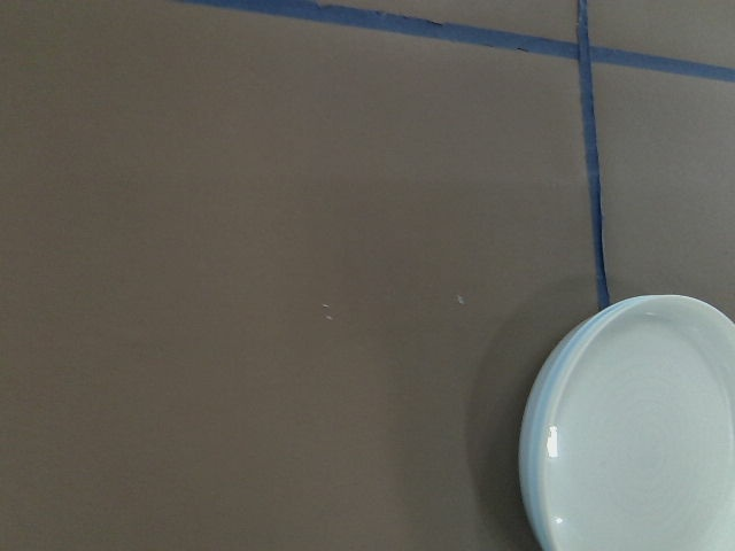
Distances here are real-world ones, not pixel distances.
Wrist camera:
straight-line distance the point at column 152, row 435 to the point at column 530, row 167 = 10 inches
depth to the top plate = 13 inches
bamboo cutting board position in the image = No bamboo cutting board in view
